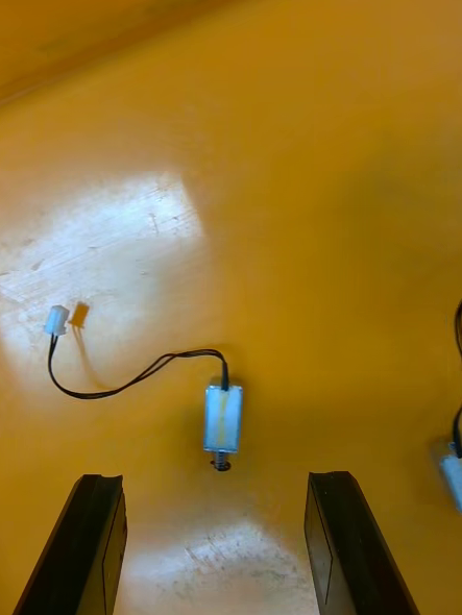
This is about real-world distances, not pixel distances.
distance pixel 284,469 to pixel 118,182 ... 0.109 metres
depth reading for pixel 214,539 ... 0.145 metres
depth reading for pixel 118,182 ... 0.129 metres
distance camera to pixel 254,406 ... 0.137 metres
camera range to pixel 229,141 ... 0.126 metres
depth at pixel 423,460 ... 0.137 metres
Euclidean distance pixel 229,141 to pixel 254,406 ... 0.086 metres
camera-to-pixel 330,52 distance ... 0.122 metres
